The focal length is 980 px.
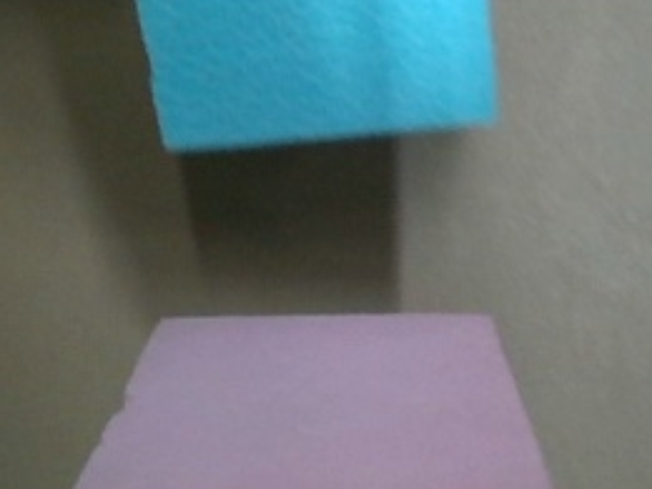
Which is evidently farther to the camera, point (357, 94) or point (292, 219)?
point (292, 219)

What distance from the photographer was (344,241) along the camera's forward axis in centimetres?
23.8

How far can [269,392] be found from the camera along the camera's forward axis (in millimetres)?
149

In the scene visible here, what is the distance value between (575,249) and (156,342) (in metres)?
0.111

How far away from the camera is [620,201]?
228 mm

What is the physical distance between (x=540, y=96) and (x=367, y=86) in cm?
6.9

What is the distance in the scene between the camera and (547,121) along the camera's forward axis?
0.731 ft

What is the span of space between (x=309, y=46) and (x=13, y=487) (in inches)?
6.65

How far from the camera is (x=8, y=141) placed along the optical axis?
23.7cm

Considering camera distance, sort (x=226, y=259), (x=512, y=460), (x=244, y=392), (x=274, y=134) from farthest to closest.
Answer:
(x=226, y=259)
(x=274, y=134)
(x=244, y=392)
(x=512, y=460)

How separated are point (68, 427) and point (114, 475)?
14.6 centimetres

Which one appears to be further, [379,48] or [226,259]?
[226,259]

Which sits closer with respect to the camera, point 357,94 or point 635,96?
point 357,94

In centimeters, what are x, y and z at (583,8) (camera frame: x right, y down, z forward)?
(5.8, -5.3, 21.3)

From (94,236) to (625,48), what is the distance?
135 millimetres

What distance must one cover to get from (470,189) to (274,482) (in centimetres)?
12.2

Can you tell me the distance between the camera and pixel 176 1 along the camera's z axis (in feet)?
0.542

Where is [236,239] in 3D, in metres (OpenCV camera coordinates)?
(-0.021, -0.001, 0.241)

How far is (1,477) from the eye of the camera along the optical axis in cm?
27.3

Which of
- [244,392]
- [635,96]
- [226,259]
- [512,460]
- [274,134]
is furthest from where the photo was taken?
[226,259]

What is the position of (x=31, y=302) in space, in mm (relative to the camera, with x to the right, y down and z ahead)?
(-74, 15, 252)

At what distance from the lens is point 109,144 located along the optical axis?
0.771ft

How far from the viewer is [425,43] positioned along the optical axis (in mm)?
163
